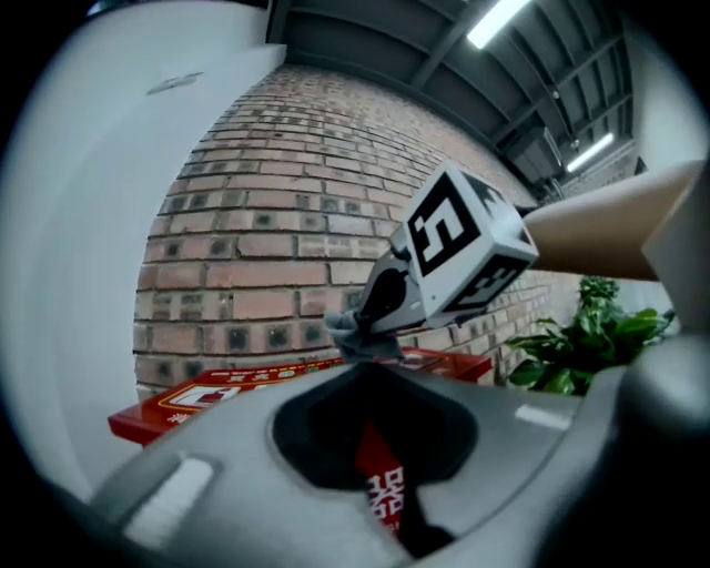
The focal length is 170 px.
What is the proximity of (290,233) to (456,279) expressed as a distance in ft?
1.112

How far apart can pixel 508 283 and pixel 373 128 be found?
2.830ft

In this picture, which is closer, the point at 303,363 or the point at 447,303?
the point at 447,303

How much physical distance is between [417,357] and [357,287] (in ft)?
0.610

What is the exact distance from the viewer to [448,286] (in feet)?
0.289

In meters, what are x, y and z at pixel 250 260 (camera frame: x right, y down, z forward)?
(-0.216, -0.042, 0.291)

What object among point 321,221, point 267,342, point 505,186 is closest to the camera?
point 267,342

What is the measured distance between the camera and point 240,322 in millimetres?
256

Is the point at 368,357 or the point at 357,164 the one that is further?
the point at 357,164

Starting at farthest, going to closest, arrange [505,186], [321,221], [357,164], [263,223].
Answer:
[505,186]
[357,164]
[321,221]
[263,223]

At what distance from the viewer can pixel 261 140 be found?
37.9cm

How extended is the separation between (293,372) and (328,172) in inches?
19.17

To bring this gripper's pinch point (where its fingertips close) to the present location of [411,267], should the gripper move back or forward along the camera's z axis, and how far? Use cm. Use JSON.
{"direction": "forward", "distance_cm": 4.9}

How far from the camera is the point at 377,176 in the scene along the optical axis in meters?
0.485

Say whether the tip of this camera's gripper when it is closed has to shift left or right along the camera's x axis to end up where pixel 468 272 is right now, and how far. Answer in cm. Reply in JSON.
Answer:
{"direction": "right", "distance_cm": 4.6}

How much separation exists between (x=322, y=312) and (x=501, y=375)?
65.2 cm

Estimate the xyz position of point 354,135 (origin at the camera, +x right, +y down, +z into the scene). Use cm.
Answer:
(-2.5, -56.6, 52.7)

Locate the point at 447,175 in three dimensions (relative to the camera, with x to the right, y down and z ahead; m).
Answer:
(0.052, -0.064, 0.085)

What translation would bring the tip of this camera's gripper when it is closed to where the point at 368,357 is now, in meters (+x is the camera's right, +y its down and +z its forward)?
(0.003, 0.053, 0.112)

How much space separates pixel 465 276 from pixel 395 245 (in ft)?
0.242

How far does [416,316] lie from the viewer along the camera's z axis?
151 millimetres

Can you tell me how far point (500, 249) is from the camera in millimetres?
64

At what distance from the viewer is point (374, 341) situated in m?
0.221

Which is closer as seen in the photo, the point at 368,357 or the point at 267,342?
the point at 368,357

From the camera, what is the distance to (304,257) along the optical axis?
33.2 centimetres

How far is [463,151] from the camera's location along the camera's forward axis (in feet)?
3.200

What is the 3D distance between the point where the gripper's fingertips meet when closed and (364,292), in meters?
0.119
